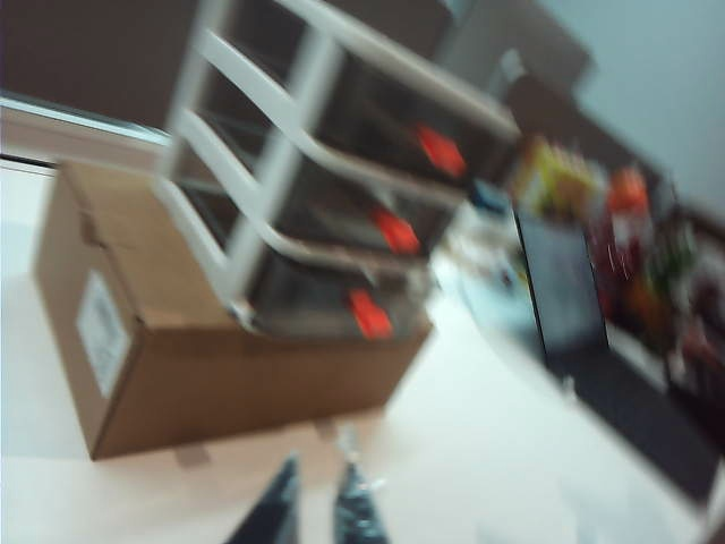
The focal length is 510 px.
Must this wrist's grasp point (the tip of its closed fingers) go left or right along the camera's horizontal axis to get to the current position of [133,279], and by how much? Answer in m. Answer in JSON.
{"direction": "left", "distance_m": 0.116}

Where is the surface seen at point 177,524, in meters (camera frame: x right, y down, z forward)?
(-0.102, 0.131, 0.271)

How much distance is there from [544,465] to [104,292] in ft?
1.38

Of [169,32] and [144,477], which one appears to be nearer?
[144,477]

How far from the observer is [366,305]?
311 millimetres

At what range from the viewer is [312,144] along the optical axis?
0.25 m

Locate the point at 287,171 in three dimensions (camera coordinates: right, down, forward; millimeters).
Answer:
(-43, -51, 258)

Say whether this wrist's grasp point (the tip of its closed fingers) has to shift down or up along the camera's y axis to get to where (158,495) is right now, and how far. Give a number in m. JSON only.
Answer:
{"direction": "down", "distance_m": 0.082}

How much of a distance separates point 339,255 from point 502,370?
411 millimetres

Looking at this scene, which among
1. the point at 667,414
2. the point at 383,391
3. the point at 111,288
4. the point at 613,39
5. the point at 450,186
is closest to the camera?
the point at 111,288

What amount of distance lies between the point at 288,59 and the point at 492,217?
770 mm

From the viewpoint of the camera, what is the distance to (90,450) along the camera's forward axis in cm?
27.9

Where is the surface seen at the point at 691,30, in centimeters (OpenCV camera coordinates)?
(111.0, -84.6, 178.6)

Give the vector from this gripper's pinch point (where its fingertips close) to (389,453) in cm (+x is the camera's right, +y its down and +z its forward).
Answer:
(2.2, 10.2, 30.5)

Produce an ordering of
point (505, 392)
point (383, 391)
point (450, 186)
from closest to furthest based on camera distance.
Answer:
1. point (450, 186)
2. point (383, 391)
3. point (505, 392)

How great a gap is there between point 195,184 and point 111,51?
14.06 inches

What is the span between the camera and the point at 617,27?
1880 millimetres

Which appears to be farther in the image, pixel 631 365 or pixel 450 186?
pixel 631 365

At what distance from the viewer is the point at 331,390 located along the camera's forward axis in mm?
382

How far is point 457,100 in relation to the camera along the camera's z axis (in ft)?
0.96

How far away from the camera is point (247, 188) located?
28.3 cm

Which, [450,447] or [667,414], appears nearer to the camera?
[450,447]

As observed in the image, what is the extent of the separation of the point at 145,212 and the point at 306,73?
154mm

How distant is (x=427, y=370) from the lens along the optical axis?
0.54 meters

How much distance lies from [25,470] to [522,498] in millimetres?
365

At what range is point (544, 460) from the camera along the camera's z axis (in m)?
0.51

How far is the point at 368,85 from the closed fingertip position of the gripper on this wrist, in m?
0.21
